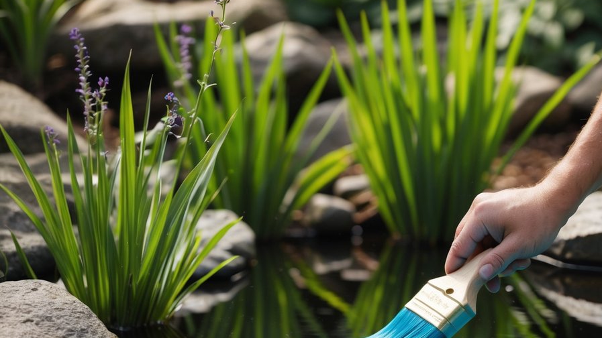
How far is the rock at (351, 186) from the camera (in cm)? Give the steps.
Edge pixels: (333, 192), (367, 177)
Real size ~ 17.3 cm
Size in the image = sqrt((367 - 333)**2 + (192 - 177)**2) = 37 px
Focal length ~ 900 px
Depth = focal length * real size / size in the image = 900 * 17.3 / 37 = 420.8 cm
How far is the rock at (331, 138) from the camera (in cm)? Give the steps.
Edge pixels: (343, 99), (300, 161)
Real size ~ 37.6 cm
Size in the image = sqrt((343 - 300)**2 + (161 - 99)**2) = 75 px
Depth = focal length * real size / size in the image = 900 * 37.6 / 75 = 451.2 cm
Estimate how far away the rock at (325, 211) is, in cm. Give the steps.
Edge pixels: (302, 213), (354, 213)
Real size ~ 22.4 cm
Size in the image = 354 - 302 = 52 px
Depth = focal length * real size / size in the image = 900 * 22.4 / 52 = 387.7 cm
